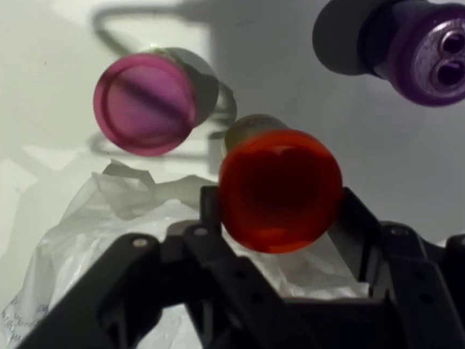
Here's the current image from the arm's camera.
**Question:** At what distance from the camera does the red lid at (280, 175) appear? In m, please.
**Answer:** 0.158 m

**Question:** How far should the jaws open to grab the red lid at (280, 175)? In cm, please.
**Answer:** 4.8 cm

